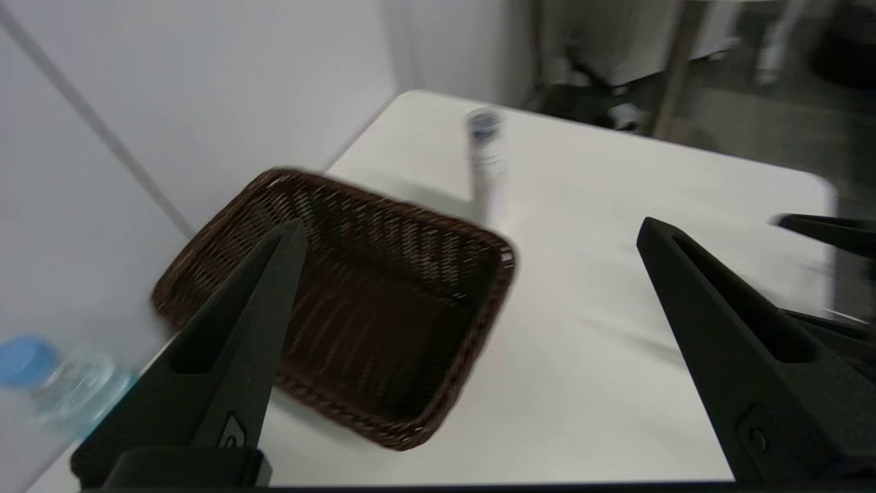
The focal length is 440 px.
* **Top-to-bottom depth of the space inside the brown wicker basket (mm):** 97
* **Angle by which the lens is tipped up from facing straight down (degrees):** 40
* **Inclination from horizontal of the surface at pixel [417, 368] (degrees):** 1
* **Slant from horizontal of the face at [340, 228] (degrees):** 78
